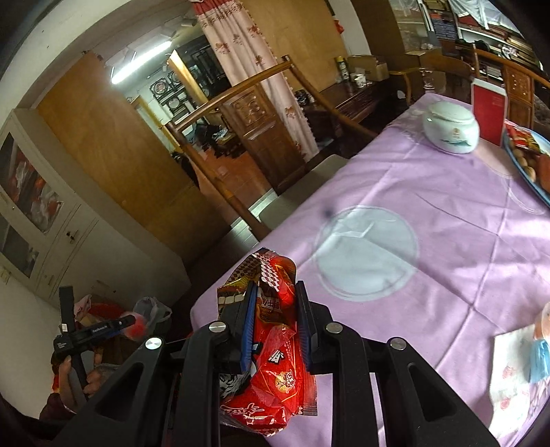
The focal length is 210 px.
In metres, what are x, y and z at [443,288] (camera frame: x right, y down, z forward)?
(0.214, 0.070, 0.203)

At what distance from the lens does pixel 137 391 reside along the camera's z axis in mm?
41

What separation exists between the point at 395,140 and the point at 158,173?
4.763 ft

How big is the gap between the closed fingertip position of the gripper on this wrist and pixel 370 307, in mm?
170

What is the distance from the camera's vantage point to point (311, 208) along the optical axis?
0.366 meters

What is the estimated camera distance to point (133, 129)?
1.045 m

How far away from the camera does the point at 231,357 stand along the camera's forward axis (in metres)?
0.066

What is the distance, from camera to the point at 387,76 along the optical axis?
1415mm

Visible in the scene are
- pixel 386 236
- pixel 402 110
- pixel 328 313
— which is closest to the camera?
pixel 328 313

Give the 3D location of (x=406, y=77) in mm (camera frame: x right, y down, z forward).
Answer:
(863, -1040, 908)

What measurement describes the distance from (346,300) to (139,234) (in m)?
1.408

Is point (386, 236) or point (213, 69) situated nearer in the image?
point (386, 236)

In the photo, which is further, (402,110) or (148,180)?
(402,110)

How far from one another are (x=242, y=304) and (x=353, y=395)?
0.064m

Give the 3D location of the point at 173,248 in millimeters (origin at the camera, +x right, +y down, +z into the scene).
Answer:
(-855, 120, 1619)

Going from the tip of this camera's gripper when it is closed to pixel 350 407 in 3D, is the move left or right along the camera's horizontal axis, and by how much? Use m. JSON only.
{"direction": "right", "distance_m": 0.019}

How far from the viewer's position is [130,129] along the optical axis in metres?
1.033

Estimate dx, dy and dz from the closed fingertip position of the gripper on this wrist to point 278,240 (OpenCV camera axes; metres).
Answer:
(0.002, -0.026, 0.227)

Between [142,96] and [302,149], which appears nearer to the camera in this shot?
[302,149]

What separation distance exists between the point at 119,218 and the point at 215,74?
3156 mm

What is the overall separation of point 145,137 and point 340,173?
136.3cm

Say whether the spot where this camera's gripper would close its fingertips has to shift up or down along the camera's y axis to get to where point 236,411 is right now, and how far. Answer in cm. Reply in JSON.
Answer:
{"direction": "down", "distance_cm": 5.0}

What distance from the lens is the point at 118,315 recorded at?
35.44 inches

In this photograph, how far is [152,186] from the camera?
1317 mm

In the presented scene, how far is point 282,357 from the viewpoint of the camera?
94 mm

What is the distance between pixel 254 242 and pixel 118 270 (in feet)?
3.173

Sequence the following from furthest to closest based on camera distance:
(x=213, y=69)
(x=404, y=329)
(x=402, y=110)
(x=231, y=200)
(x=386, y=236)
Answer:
1. (x=213, y=69)
2. (x=402, y=110)
3. (x=231, y=200)
4. (x=386, y=236)
5. (x=404, y=329)
